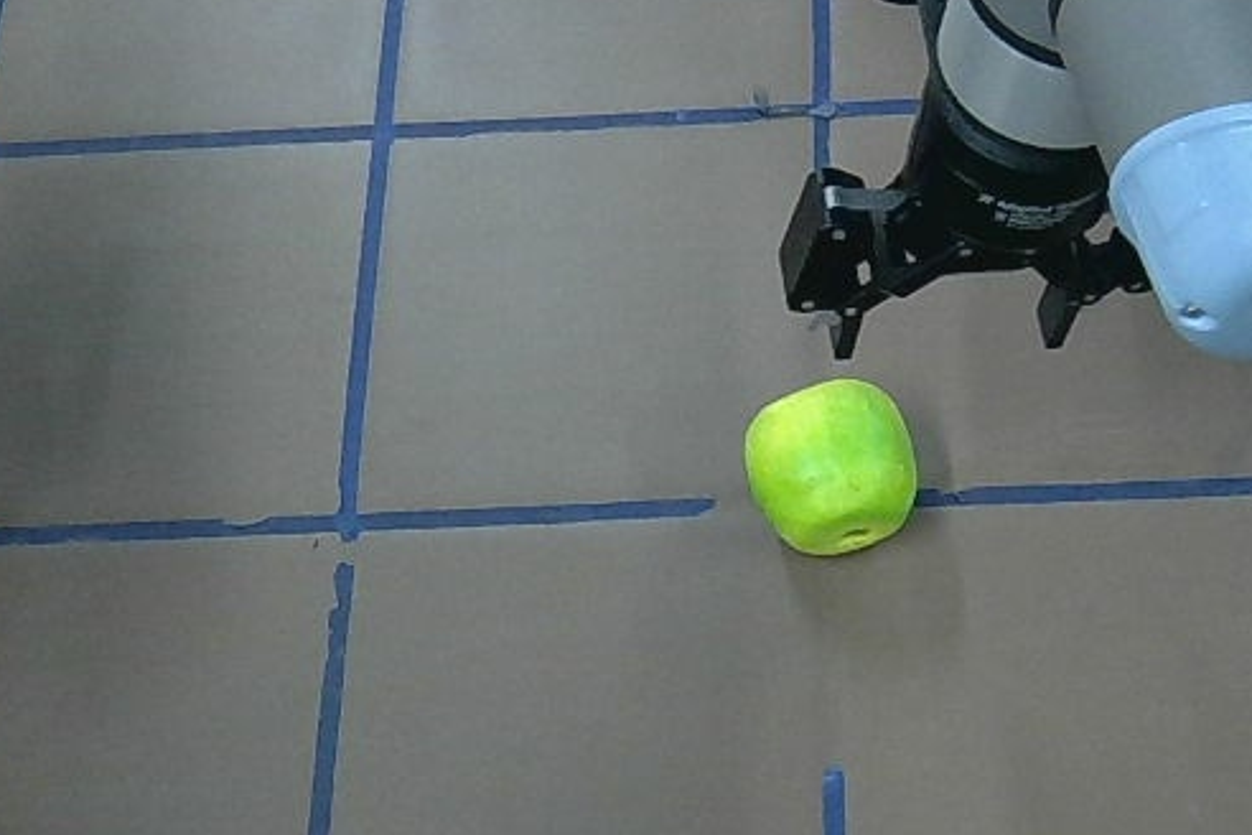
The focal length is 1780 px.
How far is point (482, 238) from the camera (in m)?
0.957
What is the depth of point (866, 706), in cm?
83.9
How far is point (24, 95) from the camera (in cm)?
102.3
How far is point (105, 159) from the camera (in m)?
0.998
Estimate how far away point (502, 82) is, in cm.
99.9
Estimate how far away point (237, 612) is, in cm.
87.6
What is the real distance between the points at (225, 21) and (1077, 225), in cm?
61.7
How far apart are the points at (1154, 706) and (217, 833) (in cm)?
44.3
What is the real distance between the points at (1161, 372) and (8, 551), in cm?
59.1
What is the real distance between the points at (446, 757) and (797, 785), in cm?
16.6
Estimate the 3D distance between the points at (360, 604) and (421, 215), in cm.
23.3
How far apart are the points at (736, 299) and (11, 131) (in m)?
0.429
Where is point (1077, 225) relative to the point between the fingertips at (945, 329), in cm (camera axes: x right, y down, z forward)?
3.7, -2.3, -12.3
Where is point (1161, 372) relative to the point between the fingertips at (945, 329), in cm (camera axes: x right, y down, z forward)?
12.2, 0.6, 14.3
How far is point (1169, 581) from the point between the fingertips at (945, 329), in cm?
19.0
